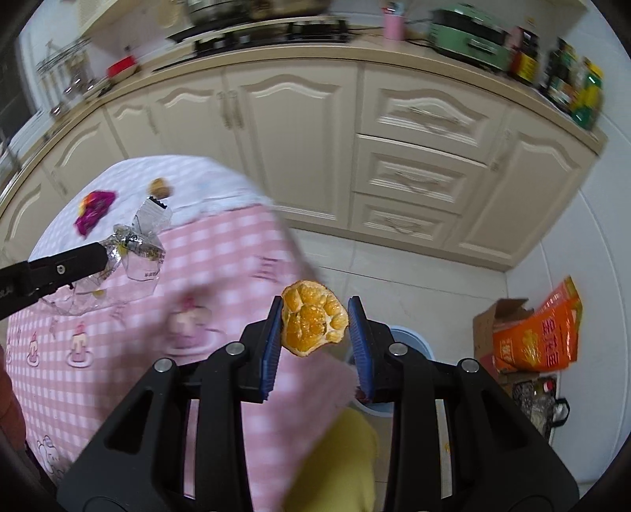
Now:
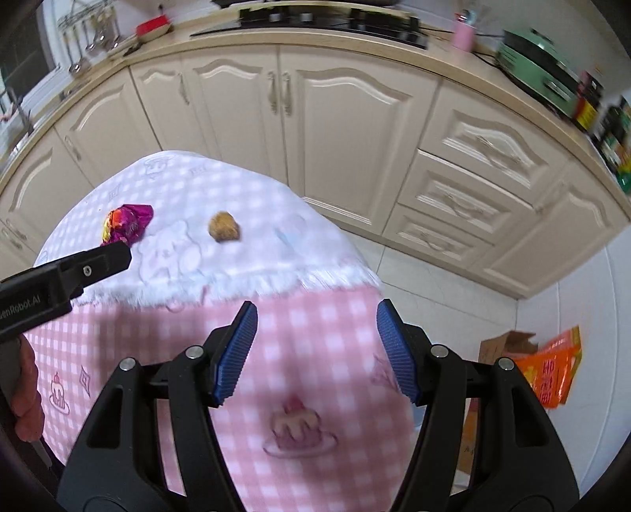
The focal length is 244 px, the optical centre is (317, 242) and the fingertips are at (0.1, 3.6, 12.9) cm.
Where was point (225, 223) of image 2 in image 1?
[160, 185]
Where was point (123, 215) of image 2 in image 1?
[93, 196]
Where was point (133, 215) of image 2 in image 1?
[101, 196]
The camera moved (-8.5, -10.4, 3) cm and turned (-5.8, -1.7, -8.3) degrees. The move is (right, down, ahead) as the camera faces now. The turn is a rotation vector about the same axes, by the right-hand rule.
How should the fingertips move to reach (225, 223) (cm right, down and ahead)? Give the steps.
Match in image 1: (160, 185)
Lens distortion: too large to triangulate
Estimated depth ≈ 21.0 cm
Right of the camera ≈ -8.4 cm
Down from the camera ≈ -1.7 cm
From the fingertips = (right, down, depth) - fingertips = (-8.4, -1.7, 21.0) - (0.1, 3.6, 12.9) = (-8.5, -5.3, 8.1) cm
Would closing now pinch that exact spot? no
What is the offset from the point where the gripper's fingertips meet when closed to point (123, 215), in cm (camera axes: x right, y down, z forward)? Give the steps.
Match in image 1: (93, 196)
Lens distortion: too large to triangulate
Estimated depth ≈ 19.7 cm
Right of the camera ≈ -20.6 cm
Down from the camera ≈ -2.9 cm
From the fingertips = (right, down, depth) - fingertips = (-20.6, -2.9, 19.7) - (0.1, 3.6, 12.9) = (-20.7, -6.5, 6.8) cm
Would closing now pinch that exact spot? no
